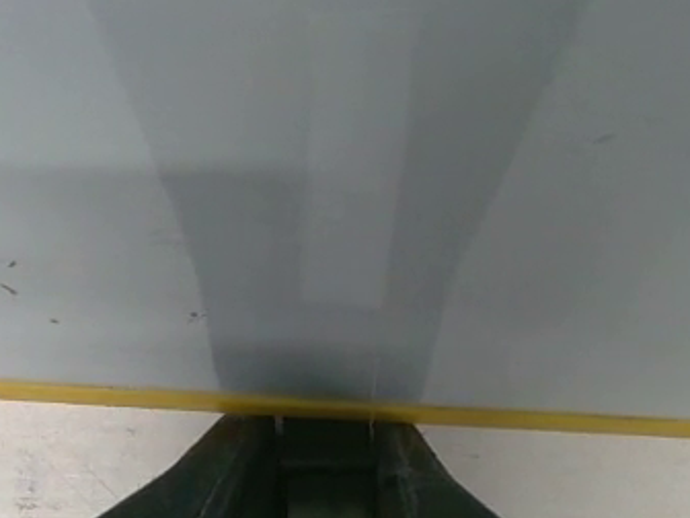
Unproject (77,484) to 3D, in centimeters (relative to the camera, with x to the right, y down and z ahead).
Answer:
(-4.6, 3.9, 15.0)

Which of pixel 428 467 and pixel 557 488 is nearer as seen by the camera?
pixel 428 467

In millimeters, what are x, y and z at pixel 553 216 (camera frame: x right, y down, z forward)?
(20, -4, 84)

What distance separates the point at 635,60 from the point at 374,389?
0.245ft

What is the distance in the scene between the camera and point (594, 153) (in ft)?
0.243

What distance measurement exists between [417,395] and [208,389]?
0.032 m

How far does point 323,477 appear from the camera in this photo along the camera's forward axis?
0.135 m

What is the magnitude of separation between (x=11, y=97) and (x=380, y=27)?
0.032m

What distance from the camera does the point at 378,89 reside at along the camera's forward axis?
2.72 inches

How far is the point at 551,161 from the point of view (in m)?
0.075

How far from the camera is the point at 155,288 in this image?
0.343 ft

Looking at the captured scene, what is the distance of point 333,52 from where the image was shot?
66mm

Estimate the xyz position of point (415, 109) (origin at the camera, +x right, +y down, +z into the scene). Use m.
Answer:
(0.006, -0.012, 0.071)

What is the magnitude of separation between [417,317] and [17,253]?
46 millimetres

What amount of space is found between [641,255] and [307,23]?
44 mm

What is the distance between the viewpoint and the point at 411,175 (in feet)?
0.259

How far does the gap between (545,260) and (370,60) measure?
3.5 centimetres

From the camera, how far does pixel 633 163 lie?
0.075 m

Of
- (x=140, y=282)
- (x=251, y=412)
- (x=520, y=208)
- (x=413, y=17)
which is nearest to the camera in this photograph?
(x=413, y=17)

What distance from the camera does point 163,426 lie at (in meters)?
0.150

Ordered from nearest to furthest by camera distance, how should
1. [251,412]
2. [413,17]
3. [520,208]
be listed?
[413,17] < [520,208] < [251,412]

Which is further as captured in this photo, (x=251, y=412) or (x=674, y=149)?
(x=251, y=412)

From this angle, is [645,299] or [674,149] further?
[645,299]
